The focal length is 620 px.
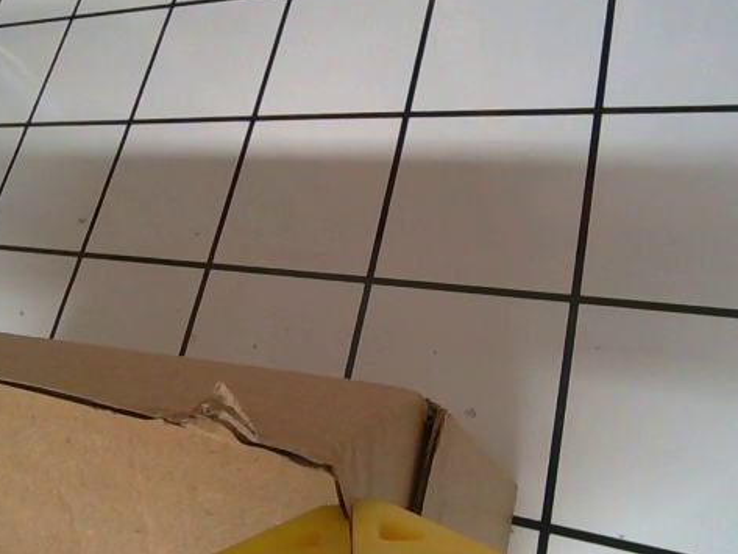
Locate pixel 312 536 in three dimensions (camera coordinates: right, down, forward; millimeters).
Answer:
(-7, 34, 78)

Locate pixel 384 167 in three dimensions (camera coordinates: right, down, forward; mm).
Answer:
(8, -59, 342)

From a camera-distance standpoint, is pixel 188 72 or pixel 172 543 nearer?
pixel 172 543

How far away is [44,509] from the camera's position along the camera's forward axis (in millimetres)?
135

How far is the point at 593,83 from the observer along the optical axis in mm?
322

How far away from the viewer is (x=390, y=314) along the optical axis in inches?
12.07

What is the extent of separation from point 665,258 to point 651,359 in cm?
4.7

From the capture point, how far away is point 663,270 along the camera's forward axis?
0.276m

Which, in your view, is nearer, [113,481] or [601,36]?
[113,481]

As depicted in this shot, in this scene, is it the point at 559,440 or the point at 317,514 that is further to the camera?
the point at 559,440

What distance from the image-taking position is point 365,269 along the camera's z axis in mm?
321

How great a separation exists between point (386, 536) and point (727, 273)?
24.3cm

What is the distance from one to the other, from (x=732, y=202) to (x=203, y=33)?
0.343 meters

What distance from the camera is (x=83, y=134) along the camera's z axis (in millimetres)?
432

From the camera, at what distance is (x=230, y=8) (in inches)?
17.03

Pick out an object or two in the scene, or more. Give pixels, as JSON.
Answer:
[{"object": "small ragged tear", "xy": [222, 408]}]

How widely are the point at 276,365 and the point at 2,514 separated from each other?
178 millimetres

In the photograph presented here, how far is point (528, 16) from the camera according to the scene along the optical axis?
35.1 centimetres
